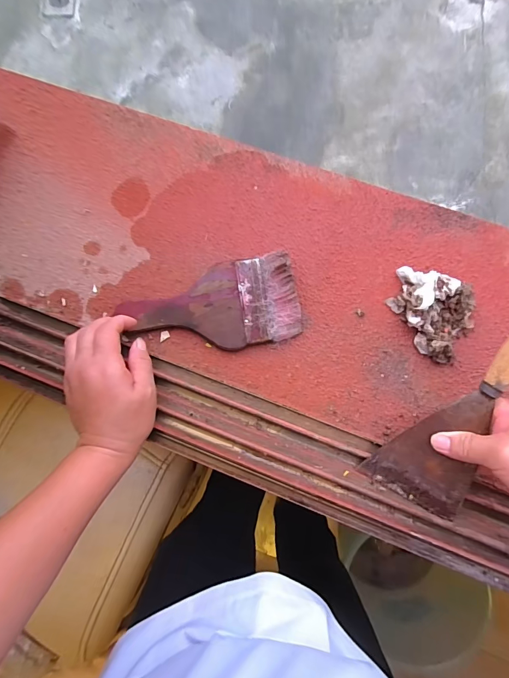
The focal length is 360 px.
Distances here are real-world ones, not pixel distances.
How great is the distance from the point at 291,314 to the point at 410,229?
0.513 ft

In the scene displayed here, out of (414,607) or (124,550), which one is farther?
(414,607)

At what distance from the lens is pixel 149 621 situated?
0.40 m

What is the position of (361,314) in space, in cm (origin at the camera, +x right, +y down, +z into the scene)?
(11.1, -2.5, 37.3)

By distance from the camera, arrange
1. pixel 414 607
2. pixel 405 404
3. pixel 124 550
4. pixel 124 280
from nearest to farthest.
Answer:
1. pixel 405 404
2. pixel 124 280
3. pixel 124 550
4. pixel 414 607

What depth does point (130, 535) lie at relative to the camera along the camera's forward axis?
641 mm

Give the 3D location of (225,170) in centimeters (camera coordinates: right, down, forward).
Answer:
(-3.2, -18.8, 40.0)

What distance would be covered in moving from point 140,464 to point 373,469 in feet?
1.51

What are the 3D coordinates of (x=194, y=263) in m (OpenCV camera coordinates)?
(-0.066, -0.084, 0.396)

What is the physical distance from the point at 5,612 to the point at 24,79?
0.55m

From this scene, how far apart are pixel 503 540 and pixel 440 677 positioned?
120.9 centimetres

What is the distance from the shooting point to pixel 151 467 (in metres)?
0.66

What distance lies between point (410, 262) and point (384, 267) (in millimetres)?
26

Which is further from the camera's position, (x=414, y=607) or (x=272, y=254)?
(x=414, y=607)

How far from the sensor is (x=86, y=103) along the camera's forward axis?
1.364ft

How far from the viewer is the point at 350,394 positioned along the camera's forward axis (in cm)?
36.9

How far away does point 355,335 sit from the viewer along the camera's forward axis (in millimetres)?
373

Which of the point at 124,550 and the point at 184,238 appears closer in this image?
the point at 184,238

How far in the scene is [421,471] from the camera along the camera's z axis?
1.086 feet

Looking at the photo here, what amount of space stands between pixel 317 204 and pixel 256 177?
0.245 ft

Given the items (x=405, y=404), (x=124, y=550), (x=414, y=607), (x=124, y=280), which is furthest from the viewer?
(x=414, y=607)

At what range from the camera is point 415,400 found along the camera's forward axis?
364mm

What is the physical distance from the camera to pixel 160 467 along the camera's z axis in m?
0.67
